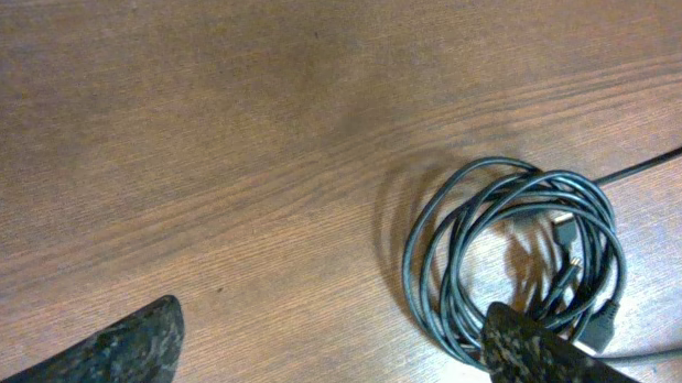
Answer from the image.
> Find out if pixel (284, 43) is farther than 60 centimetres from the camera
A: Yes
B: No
B: No
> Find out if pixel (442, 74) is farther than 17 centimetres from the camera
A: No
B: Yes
B: Yes
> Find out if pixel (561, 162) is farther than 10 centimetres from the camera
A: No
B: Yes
B: Yes
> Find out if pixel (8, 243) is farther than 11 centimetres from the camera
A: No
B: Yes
B: Yes
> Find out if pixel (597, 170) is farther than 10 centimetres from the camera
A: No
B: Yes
B: Yes
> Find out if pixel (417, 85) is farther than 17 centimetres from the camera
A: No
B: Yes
B: Yes
